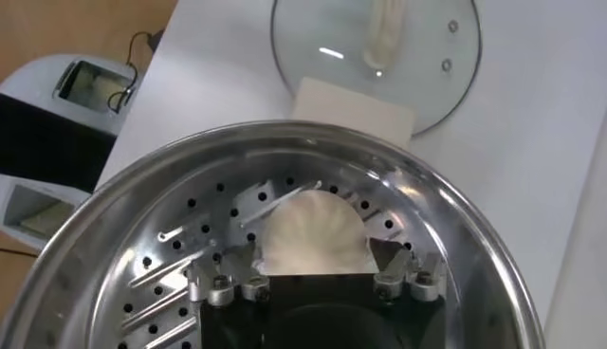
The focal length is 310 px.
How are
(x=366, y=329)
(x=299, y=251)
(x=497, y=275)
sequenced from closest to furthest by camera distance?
1. (x=366, y=329)
2. (x=497, y=275)
3. (x=299, y=251)

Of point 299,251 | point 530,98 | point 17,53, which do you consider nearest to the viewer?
point 299,251

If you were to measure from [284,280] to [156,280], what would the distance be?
0.430 feet

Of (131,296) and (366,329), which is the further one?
(131,296)

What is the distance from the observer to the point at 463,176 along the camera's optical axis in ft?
1.364

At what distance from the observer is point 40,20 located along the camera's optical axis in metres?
1.103

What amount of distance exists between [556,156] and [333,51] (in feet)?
1.116

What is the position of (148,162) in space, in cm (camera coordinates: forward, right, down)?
(17.4, -8.8, -1.0)

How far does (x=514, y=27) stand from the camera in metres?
0.442

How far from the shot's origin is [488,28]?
438 mm

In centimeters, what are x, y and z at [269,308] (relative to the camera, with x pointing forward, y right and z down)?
(14.1, -1.6, 5.8)

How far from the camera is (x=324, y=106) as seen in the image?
20.4 cm

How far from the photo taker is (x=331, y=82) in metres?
0.413

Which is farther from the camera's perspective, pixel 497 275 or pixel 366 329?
pixel 497 275

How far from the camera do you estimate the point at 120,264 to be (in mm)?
230

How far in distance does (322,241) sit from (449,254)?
0.287 feet

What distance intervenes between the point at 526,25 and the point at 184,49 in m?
0.479

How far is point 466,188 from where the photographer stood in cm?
41.4

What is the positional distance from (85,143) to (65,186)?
13.6 centimetres

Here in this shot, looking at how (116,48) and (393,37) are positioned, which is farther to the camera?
(116,48)

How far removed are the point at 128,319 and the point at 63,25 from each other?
132.1 cm

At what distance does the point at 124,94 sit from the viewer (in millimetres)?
956

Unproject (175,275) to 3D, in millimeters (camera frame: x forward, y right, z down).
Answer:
(239, -100, 73)
